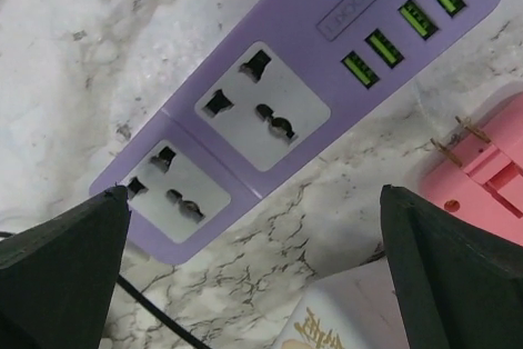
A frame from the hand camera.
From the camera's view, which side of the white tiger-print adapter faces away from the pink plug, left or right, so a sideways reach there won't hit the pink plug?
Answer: Left.
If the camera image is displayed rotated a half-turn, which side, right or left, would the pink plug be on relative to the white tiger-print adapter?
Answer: Left.
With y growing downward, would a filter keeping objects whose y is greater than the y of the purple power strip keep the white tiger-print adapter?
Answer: Yes.
